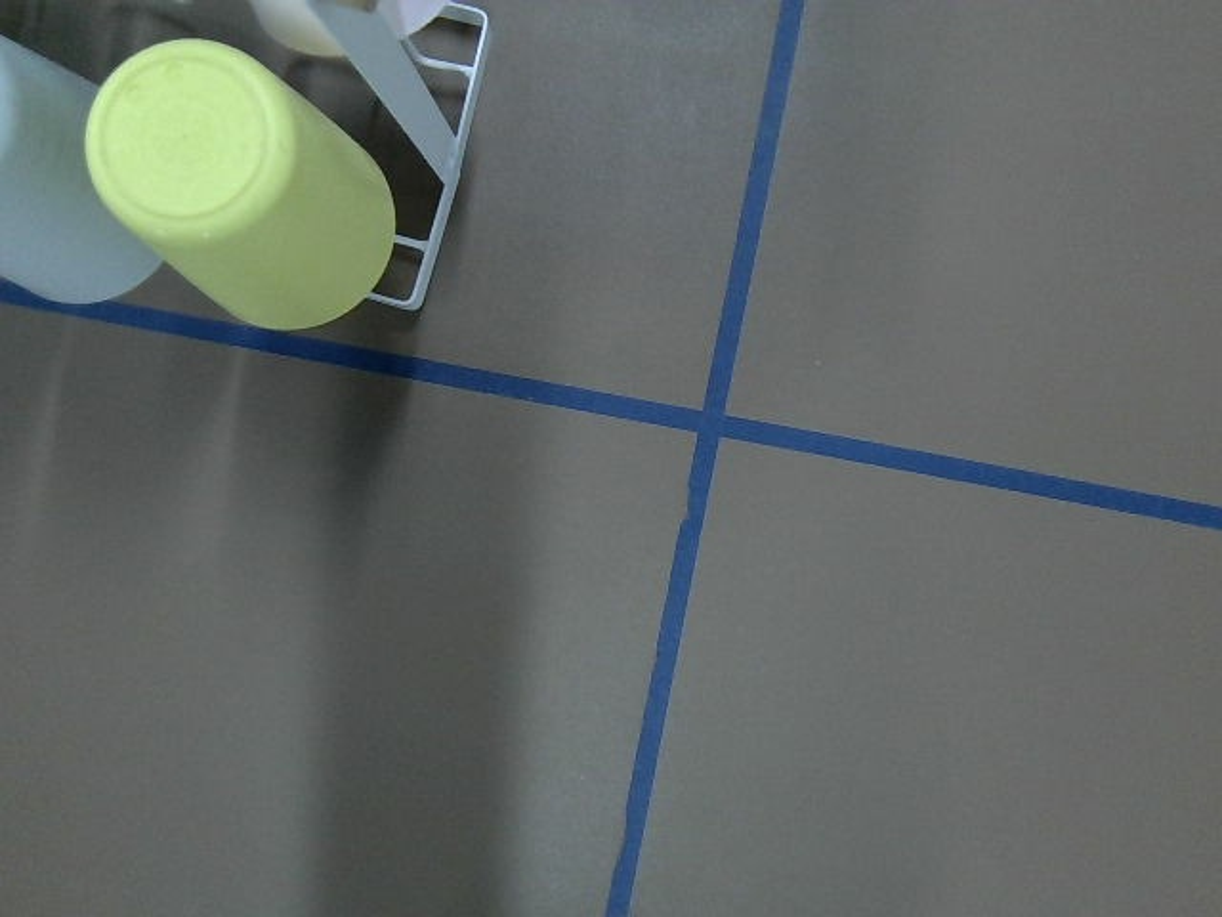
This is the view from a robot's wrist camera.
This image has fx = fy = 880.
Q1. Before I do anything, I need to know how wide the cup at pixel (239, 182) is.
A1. 5.9 centimeters.

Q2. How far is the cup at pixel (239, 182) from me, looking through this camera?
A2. 23.4 centimeters.

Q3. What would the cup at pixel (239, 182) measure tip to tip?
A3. 9.8 centimeters.

